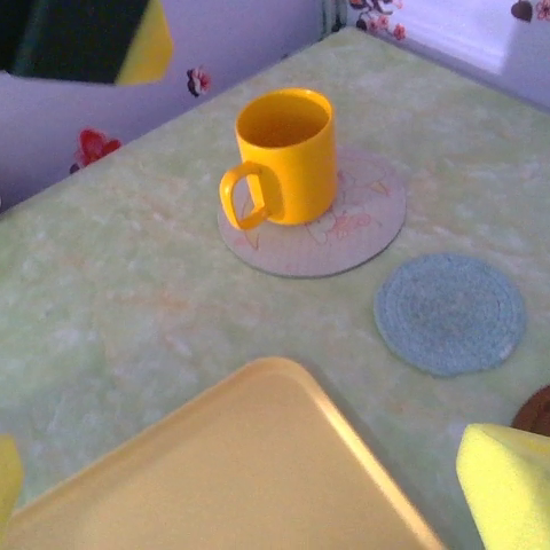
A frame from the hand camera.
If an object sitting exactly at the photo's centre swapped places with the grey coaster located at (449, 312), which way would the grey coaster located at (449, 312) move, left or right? left
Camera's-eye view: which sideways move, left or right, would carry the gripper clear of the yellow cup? left
